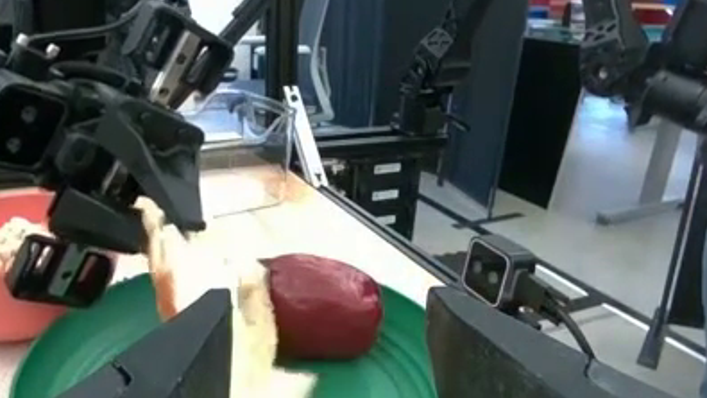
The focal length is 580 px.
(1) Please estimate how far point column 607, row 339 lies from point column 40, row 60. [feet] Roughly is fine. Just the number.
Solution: 7
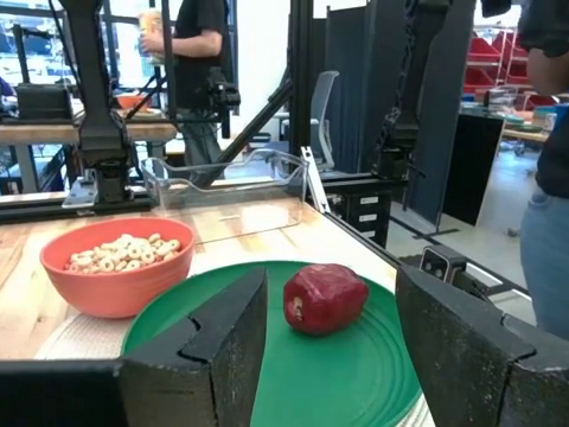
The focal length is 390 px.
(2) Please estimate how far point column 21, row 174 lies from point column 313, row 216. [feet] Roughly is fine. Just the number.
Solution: 6
